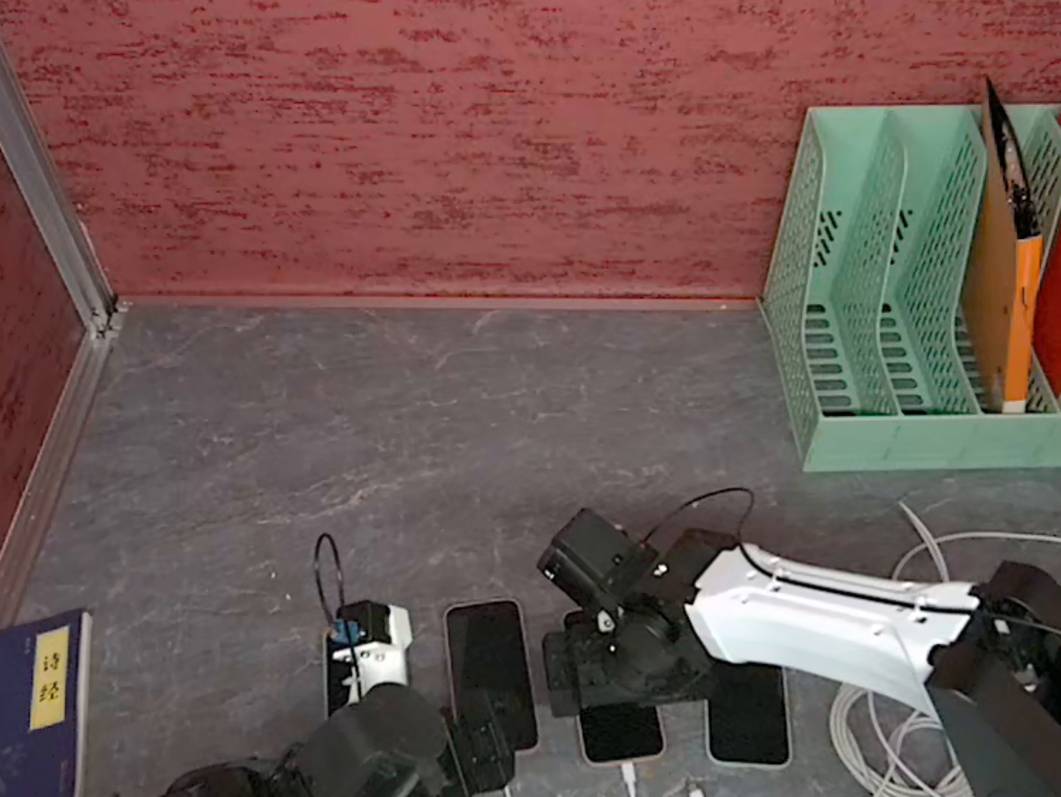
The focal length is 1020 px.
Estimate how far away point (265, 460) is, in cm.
109.4
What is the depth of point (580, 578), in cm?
75.2
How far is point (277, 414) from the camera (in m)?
1.13
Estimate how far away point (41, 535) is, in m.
1.04
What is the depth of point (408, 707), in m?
0.61
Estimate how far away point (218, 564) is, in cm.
100.6
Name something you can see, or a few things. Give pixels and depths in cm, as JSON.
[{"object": "phone in white case", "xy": [739, 734], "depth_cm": 90.9}, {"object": "green file organizer rack", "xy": [880, 329], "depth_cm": 117.5}, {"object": "orange folder", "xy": [1009, 297], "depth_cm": 91.3}, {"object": "blue book on left", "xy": [9, 721], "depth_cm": 88.7}]
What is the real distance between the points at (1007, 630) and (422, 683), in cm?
54.3
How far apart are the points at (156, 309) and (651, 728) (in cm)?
77.4
